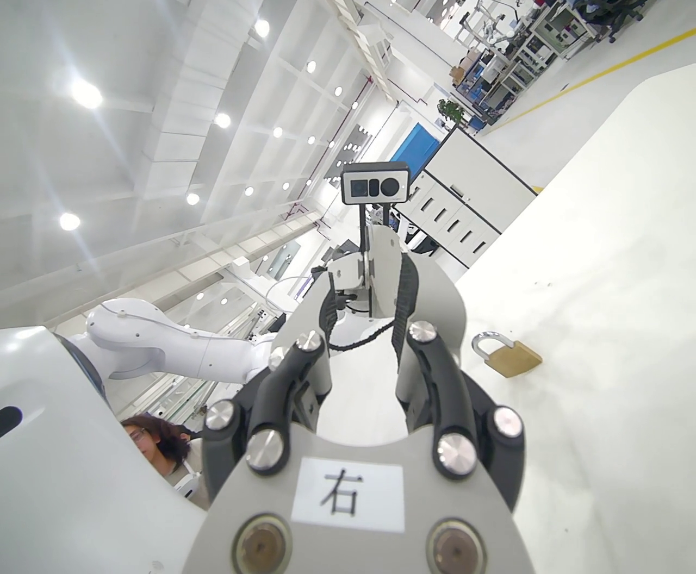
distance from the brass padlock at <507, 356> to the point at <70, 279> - 441.1 centimeters
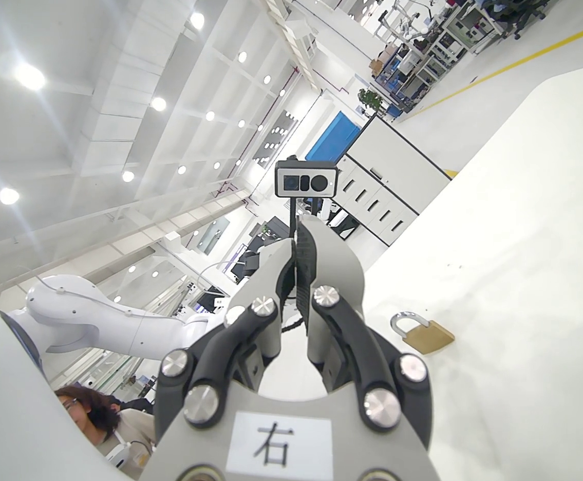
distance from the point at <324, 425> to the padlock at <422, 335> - 26.2 centimeters
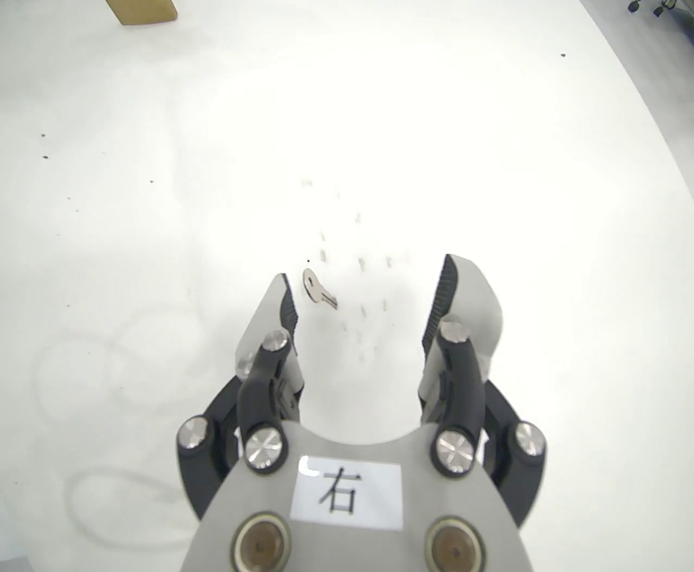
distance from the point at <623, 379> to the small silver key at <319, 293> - 21.7 centimeters
